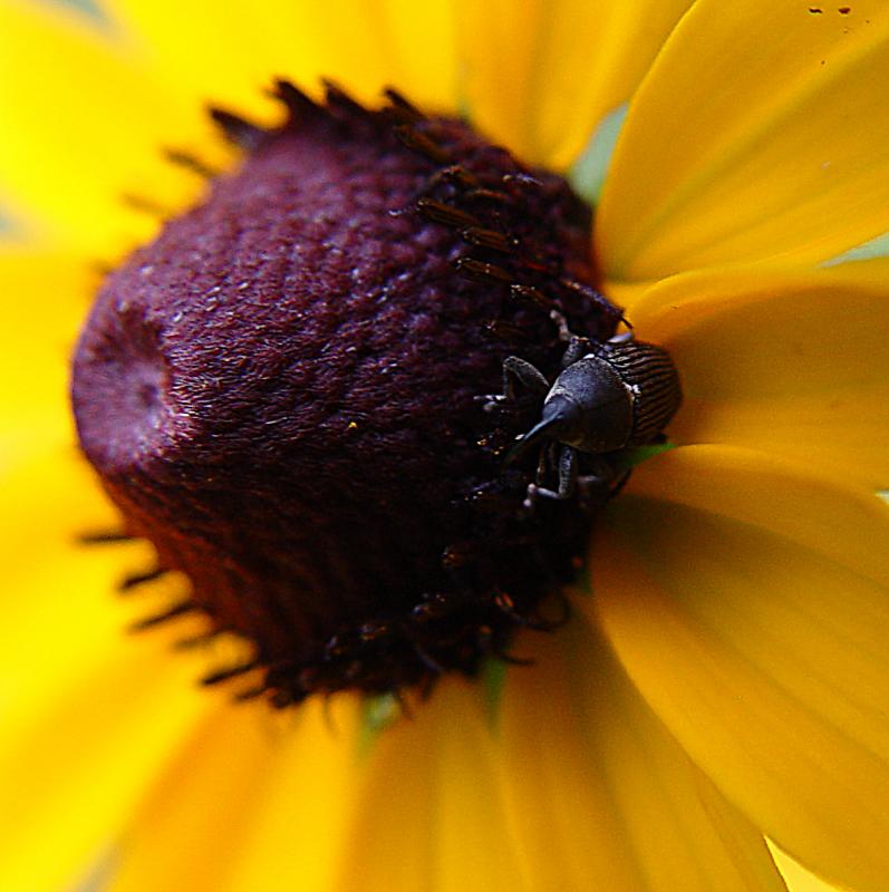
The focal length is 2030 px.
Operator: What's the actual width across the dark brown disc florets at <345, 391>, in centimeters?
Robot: 1.5 cm
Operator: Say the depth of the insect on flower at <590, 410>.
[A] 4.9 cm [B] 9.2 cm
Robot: A
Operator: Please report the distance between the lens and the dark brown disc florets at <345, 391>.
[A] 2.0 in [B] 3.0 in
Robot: A
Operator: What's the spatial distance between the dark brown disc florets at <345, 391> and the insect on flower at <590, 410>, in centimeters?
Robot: 0.6 cm
